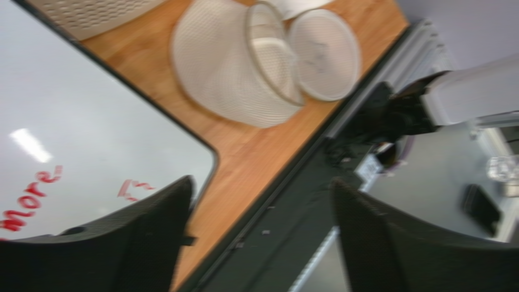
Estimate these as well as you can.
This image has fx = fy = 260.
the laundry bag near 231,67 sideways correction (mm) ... left by 37
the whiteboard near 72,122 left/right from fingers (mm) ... left by 150
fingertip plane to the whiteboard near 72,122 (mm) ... 65
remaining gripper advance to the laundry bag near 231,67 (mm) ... 181
